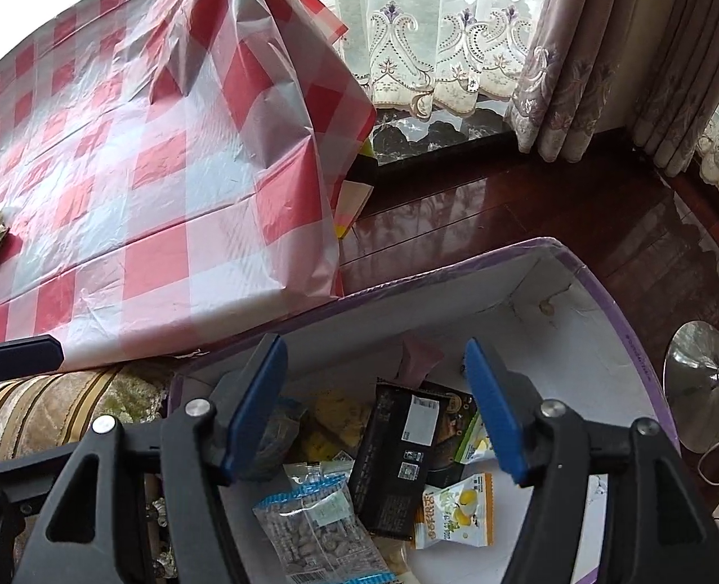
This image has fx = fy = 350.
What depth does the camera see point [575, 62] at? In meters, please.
0.613 meters
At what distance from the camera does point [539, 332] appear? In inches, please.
11.8 inches
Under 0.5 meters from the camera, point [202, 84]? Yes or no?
yes
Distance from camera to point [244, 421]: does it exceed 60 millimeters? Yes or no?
yes
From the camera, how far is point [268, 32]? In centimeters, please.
21.0 centimeters
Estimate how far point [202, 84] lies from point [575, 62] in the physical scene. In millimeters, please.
876 millimeters
